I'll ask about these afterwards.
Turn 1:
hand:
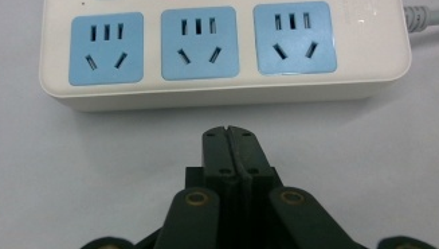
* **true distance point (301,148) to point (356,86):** 4 centimeters
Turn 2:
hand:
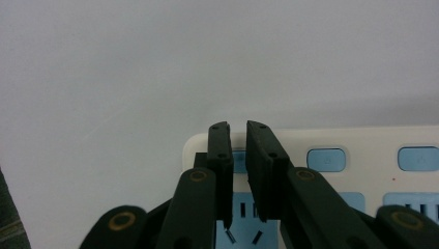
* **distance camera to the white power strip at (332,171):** 11 centimeters
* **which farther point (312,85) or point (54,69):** point (54,69)
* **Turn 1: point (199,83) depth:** 13 centimeters
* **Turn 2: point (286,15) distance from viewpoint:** 14 centimeters
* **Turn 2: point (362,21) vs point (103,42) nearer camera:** point (362,21)
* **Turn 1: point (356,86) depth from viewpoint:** 13 centimeters
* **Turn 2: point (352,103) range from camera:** 14 centimeters
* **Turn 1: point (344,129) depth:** 15 centimeters
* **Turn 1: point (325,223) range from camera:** 6 centimeters
